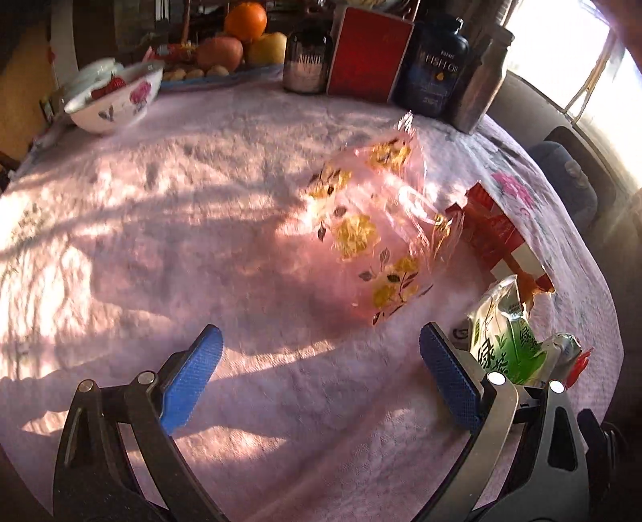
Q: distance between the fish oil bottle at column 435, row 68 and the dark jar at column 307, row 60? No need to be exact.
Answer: Somewhere around 18 cm.
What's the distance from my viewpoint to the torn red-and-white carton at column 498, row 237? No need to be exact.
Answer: 16 cm.
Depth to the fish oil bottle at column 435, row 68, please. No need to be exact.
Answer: Close to 24 cm.
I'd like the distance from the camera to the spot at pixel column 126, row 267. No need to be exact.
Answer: Its depth is about 12 cm.
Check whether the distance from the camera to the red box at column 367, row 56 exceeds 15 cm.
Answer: yes
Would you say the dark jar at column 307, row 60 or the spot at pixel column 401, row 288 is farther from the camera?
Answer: It would be the dark jar at column 307, row 60.
